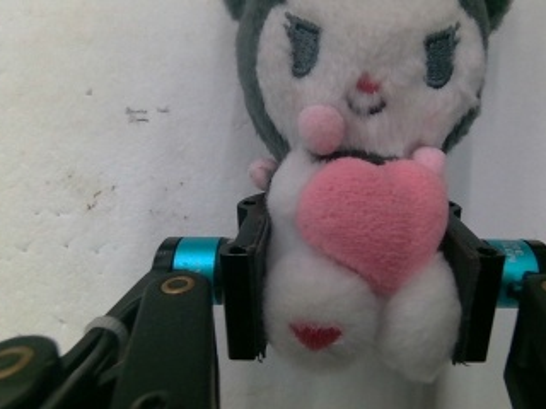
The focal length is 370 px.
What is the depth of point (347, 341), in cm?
6.4
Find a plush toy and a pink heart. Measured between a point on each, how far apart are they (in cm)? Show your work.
Plush toy: at (362, 69), depth ≈ 7.3 cm
Pink heart: at (372, 208), depth ≈ 6.0 cm
Difference across the image ≈ 2.7 cm
Depth difference = 7.3 - 6.0 = 1.3 cm
Distance = sqrt(difference across the image^2 + depth difference^2) = sqrt(2.7^2 + 1.3^2) = 3.0 cm
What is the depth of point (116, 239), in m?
0.12
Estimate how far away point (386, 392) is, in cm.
11.2
